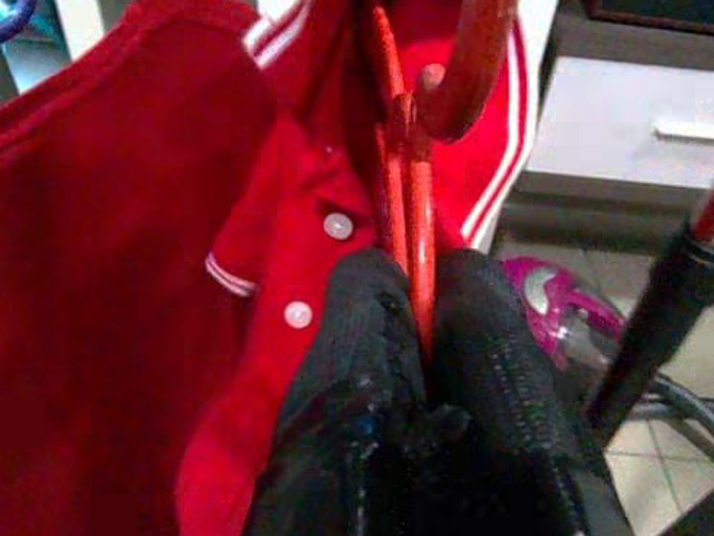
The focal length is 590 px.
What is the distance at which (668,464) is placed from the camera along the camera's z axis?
98.7 centimetres

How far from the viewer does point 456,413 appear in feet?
0.208

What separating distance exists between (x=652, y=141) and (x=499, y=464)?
0.971 meters

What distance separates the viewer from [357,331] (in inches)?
2.70

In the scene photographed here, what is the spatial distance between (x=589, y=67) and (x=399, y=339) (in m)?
0.898

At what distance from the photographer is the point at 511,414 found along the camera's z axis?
61 mm

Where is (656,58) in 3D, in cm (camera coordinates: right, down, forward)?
(43.6, -30.3, 82.6)

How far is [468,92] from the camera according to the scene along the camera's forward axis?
0.065 m

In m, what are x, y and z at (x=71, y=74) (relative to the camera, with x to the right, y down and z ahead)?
(-0.111, -0.076, 0.228)

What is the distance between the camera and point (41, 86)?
22.0 cm

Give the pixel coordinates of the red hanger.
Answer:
[405,202]

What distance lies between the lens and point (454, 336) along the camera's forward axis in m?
0.072

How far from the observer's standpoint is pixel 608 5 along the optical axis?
2.722ft

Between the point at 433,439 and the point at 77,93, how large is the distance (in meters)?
0.225
